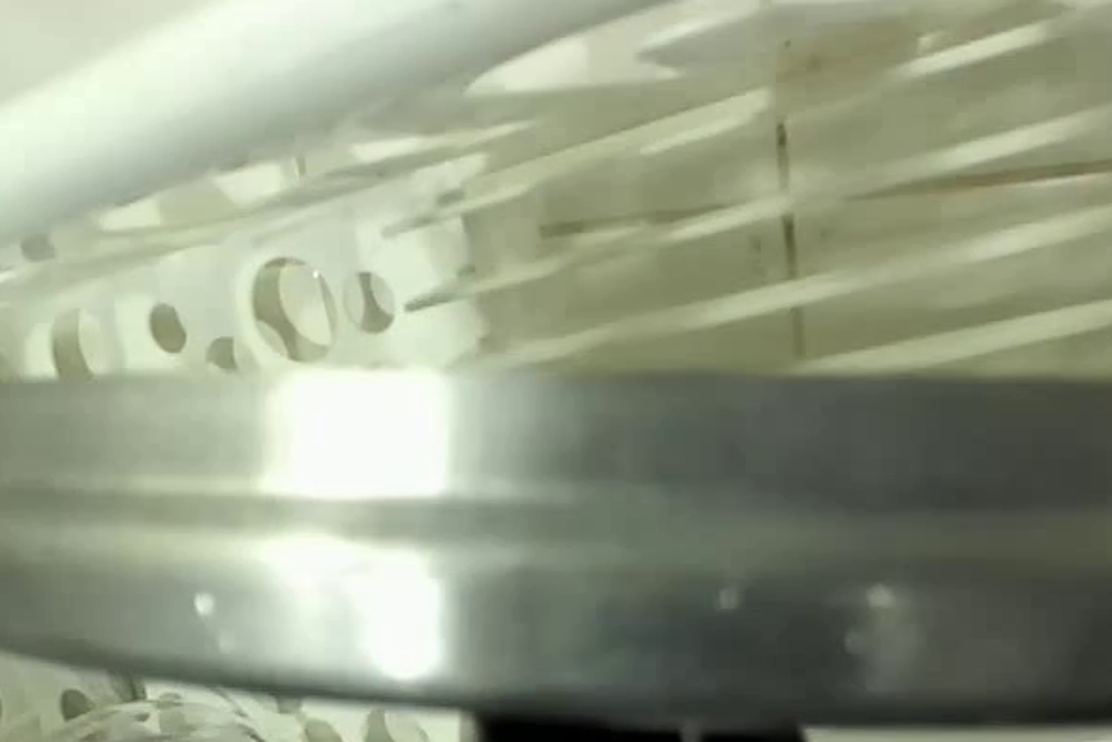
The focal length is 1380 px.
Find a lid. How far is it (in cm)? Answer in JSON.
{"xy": [656, 566], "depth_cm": 9.3}
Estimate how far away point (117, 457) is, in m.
0.114
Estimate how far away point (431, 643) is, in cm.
9.7
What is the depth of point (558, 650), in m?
0.095
